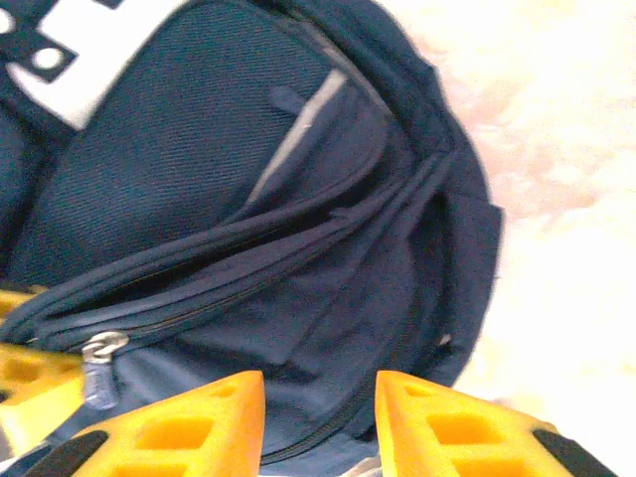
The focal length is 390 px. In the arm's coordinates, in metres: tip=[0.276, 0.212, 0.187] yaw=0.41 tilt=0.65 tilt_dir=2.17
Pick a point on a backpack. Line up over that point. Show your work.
Backpack: at (243, 188)
Going straight down, the gripper lands at: (347, 353)
Error right in the image ≈ -0.056 m
Error up in the image ≈ 0.087 m
Image right, in the arm's axes = (cos(yaw), sin(yaw)) = (cos(0.41), sin(0.41)) = (0.917, 0.399)
Image up, in the arm's axes = (-sin(yaw), cos(yaw)) = (-0.399, 0.917)
Move = error right × image right + error up × image up = -0.056 × (0.917, 0.399) + 0.087 × (-0.399, 0.917) = (-0.086, 0.057) m
New position = tip + move = (0.276, 0.212) + (-0.086, 0.057) = (0.190, 0.269) m
Length of the move = √((-0.086)² + 0.057²) = 0.103 m
Lined up before the move (within 0.02 m)? 0.103 ≥ 0.02, so no
